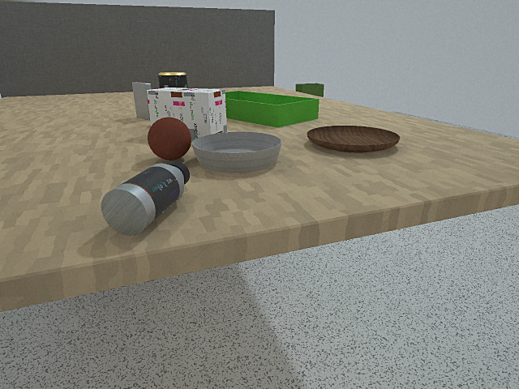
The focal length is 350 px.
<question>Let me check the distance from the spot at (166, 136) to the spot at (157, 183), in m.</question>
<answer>~0.191 m.</answer>
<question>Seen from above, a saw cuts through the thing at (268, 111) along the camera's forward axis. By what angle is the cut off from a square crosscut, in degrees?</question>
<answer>~45°.</answer>
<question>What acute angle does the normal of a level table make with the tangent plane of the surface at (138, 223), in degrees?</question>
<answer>~0°.</answer>
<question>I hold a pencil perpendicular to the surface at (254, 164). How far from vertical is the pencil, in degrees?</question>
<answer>~71°.</answer>
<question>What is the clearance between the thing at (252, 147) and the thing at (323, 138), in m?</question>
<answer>~0.075 m.</answer>
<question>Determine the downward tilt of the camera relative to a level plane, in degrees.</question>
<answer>~22°.</answer>
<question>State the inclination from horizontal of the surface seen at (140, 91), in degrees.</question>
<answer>~90°.</answer>
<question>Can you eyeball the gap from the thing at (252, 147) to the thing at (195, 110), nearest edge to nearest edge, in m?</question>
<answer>~0.071 m.</answer>
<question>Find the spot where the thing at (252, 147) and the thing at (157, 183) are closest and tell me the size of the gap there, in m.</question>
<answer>~0.074 m.</answer>
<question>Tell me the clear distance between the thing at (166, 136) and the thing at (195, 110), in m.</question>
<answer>~0.094 m.</answer>
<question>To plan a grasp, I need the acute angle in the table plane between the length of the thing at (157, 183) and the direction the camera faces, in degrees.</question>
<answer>~13°.</answer>
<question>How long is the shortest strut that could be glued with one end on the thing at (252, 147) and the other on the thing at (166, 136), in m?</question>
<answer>~0.005 m.</answer>
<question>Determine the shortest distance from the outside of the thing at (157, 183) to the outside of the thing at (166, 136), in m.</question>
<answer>~0.106 m.</answer>
